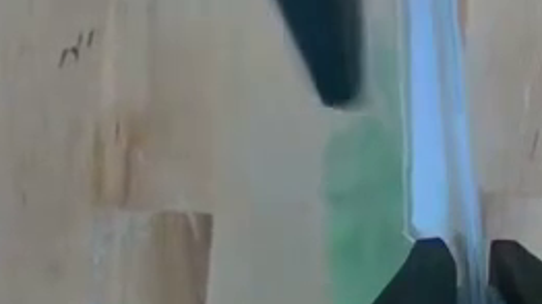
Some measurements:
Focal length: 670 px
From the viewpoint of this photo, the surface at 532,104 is 25.8 centimeters away.
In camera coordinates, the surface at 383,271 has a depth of 25.5 centimeters.
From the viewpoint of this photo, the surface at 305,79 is 26.1 centimeters away.
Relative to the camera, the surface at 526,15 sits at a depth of 26.0 centimeters.
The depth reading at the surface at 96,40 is 26.4 centimeters.
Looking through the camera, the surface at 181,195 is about 25.9 centimeters away.
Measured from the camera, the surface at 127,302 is 25.7 centimeters away.
